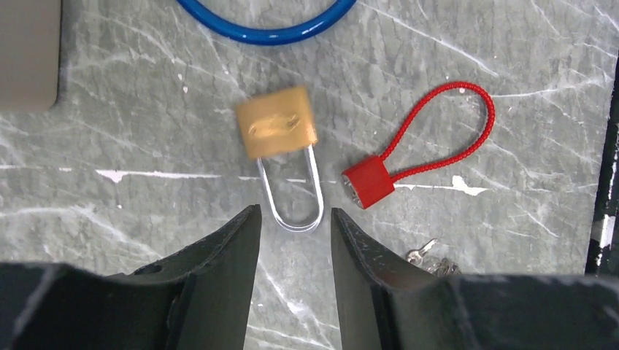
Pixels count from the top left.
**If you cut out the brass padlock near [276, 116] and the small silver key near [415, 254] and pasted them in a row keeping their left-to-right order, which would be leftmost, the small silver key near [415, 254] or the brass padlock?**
the brass padlock

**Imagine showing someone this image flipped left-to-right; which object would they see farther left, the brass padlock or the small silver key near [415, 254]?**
the small silver key

